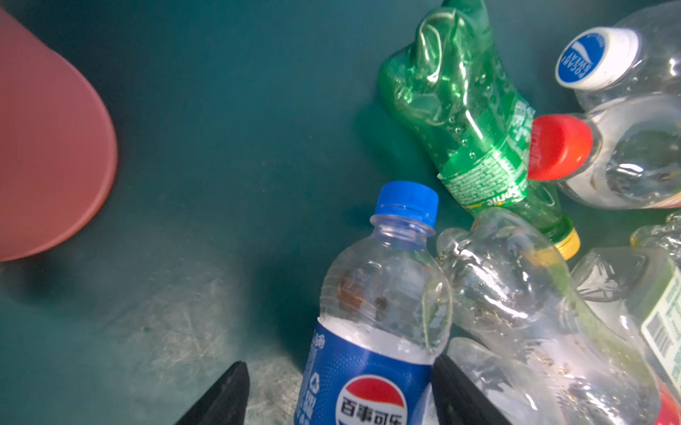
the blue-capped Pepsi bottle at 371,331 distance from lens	83 mm
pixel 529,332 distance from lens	106 mm
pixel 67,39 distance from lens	111 mm
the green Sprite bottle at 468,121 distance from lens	112 mm
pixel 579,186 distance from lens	137 mm
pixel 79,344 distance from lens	110 mm
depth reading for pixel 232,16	128 mm
